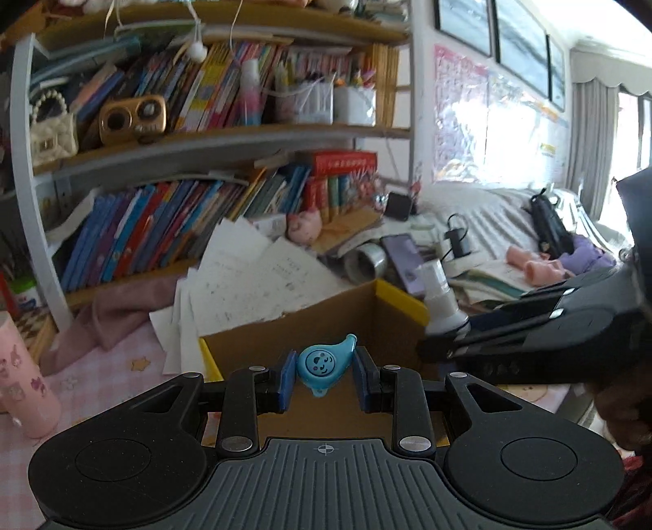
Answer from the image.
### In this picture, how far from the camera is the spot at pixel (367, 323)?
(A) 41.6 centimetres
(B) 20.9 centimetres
(A) 41.6 centimetres

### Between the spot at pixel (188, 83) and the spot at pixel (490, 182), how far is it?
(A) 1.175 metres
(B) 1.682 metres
(B) 1.682 metres

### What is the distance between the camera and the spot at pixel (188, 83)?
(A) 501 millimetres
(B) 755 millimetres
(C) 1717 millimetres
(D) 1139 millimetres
(A) 501 millimetres

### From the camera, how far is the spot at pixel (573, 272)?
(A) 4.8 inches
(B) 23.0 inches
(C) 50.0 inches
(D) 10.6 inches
(C) 50.0 inches

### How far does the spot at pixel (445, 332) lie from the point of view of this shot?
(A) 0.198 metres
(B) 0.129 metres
(A) 0.198 metres

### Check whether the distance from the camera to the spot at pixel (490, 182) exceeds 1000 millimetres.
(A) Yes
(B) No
(A) Yes

